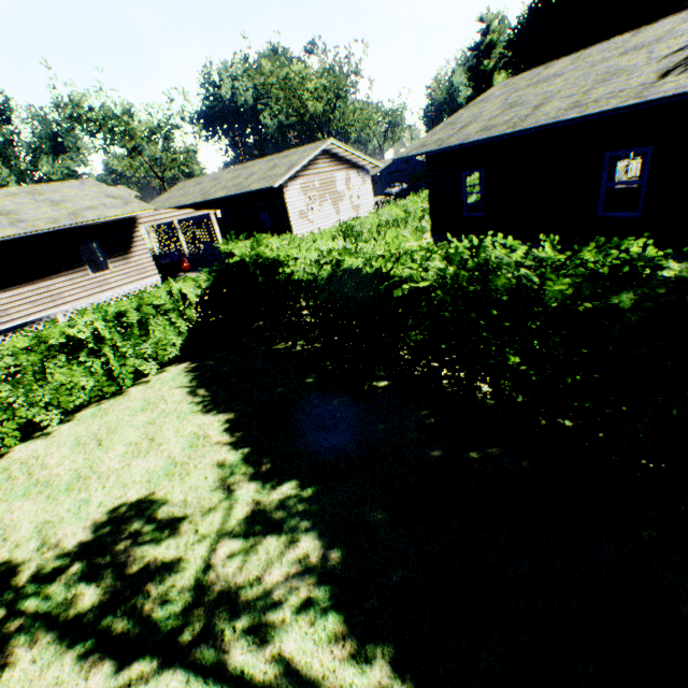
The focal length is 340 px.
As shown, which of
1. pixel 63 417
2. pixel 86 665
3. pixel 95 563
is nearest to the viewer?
pixel 86 665

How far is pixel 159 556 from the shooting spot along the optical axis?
188 inches

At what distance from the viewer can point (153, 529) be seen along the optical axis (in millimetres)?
5203

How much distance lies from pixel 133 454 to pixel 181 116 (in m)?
62.7

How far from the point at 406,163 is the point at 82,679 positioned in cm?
6599

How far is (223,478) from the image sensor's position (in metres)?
5.89

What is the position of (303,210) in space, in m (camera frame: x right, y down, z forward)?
(-2.81, -9.33, 23.97)

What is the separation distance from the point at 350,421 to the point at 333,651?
11.7ft

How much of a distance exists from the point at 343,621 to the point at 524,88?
16636 mm

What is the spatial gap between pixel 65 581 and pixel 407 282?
6.46 metres

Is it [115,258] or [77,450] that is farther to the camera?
[115,258]

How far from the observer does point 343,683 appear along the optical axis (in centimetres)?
323

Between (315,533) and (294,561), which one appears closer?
(294,561)

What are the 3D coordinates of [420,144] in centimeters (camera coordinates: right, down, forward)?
(310, -804, 1388)

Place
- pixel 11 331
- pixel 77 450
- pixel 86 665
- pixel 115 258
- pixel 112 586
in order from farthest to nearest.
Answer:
pixel 115 258 > pixel 11 331 > pixel 77 450 > pixel 112 586 > pixel 86 665

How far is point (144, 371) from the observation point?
387 inches

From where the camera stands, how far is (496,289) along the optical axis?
4031mm

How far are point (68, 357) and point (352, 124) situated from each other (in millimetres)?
78516

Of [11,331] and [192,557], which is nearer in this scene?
[192,557]

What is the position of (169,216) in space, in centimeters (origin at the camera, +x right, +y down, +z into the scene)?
(-994, -725, 1958)

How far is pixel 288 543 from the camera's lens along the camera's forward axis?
460cm

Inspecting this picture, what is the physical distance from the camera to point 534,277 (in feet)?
13.2

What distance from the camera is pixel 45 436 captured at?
8.16 m
